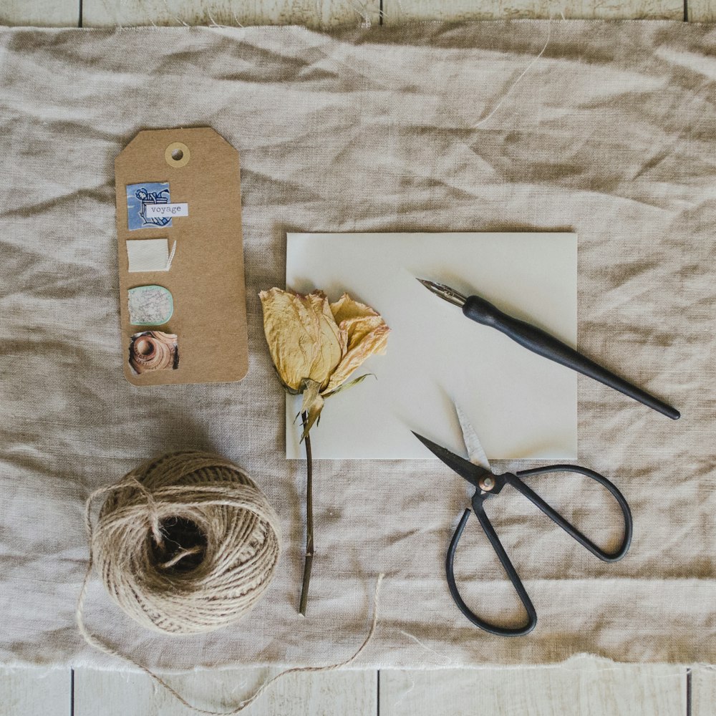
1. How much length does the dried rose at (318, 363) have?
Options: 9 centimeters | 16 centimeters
16 centimeters
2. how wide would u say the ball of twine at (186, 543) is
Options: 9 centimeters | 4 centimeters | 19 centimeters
9 centimeters
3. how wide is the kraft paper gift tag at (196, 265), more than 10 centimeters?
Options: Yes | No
No
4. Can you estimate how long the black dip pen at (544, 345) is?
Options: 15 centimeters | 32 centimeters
15 centimeters
